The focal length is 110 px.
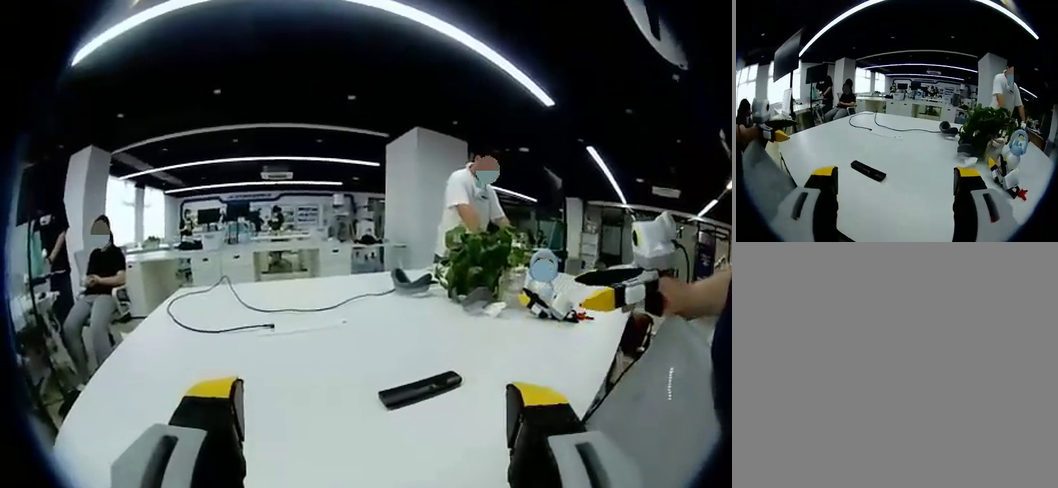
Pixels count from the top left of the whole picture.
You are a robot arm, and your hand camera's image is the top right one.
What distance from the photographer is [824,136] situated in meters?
0.60

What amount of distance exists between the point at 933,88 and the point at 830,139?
592.7cm

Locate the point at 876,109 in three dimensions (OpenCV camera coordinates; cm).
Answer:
(-69.1, -38.4, 372.2)

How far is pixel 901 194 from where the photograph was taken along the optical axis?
266mm

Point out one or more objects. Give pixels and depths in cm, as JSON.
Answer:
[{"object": "potted plant", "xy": [983, 127], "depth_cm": 39.4}]

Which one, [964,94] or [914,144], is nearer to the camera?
[914,144]

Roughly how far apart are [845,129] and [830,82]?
7.463 ft

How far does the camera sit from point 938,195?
0.828 feet

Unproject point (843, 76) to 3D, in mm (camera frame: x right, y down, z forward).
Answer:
(-2177, -1822, 3727)

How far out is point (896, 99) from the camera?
3228mm

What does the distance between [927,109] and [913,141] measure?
451.1cm

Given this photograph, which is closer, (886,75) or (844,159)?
(844,159)

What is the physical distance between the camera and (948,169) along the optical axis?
1.219 ft

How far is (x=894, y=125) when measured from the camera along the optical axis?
0.90 meters

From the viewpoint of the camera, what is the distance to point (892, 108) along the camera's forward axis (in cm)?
302.9

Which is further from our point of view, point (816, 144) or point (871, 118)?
point (871, 118)

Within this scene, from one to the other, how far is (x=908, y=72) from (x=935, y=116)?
127.22 inches

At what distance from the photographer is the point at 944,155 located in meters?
0.48
